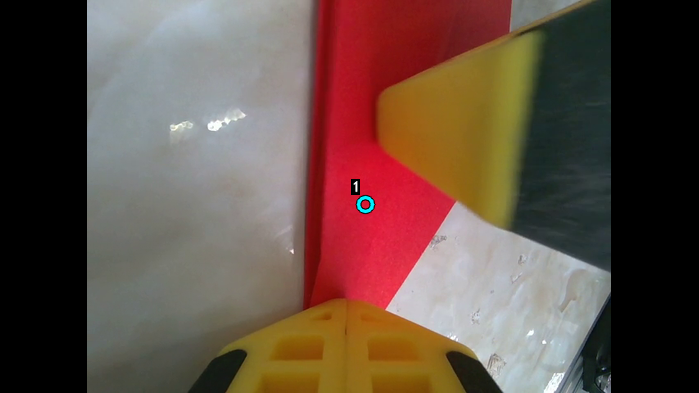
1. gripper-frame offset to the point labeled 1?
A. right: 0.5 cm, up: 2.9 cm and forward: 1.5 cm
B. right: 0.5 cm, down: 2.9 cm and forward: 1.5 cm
A
